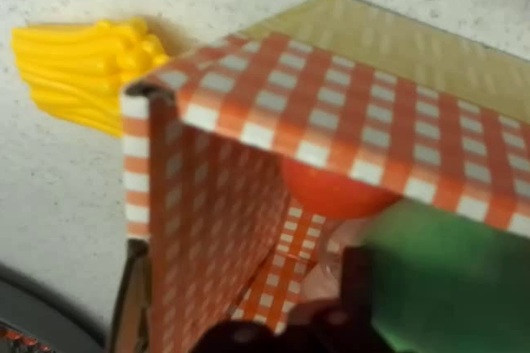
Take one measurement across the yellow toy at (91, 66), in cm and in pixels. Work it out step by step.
Real size ≈ 3.8 cm
Edge pixels: (88, 25), (96, 128)
Size in pixels = √((96 - 88)² + (128 - 25)²) = 103 px
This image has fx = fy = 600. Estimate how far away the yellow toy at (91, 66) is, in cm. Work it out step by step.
Depth = focal length × real size / size in pixels = 600 × 3.8 / 103 = 22.1 cm
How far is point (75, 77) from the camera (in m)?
0.209
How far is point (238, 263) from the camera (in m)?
0.222
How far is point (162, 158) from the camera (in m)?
0.123
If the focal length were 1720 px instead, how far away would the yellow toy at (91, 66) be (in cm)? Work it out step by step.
Depth = focal length × real size / size in pixels = 1720 × 3.8 / 103 = 63.5 cm
